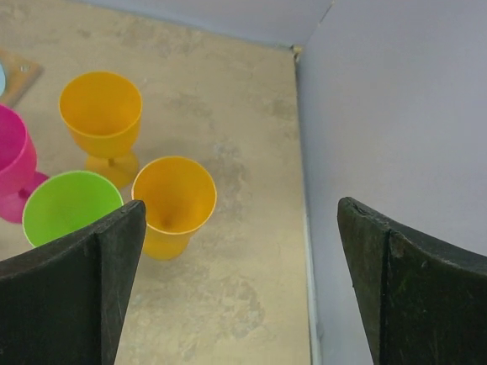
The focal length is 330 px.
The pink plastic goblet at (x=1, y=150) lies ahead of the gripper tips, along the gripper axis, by sixteen centimetres.
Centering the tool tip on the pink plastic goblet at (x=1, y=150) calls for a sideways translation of twenty-seven centimetres to the left.
